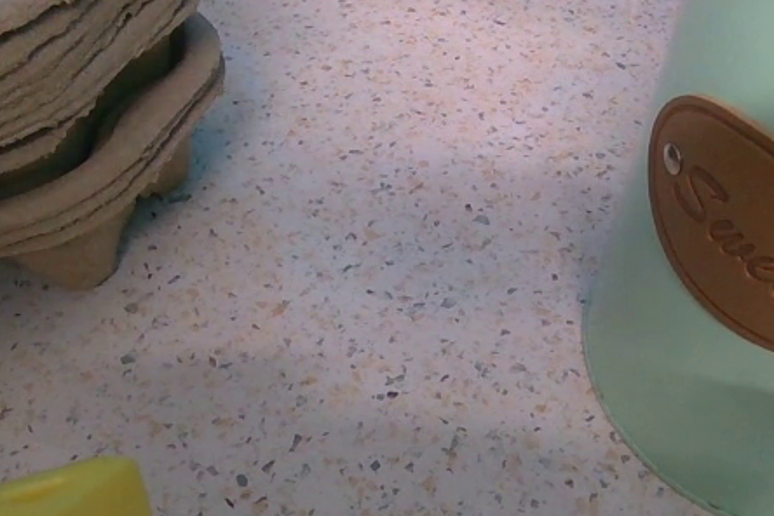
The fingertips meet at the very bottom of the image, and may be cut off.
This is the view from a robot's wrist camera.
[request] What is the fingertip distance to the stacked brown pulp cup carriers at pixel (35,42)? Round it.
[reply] 12 cm, roughly.
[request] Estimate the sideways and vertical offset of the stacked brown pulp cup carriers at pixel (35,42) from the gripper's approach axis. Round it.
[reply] It's 9 cm left and 5 cm up in the gripper's frame.
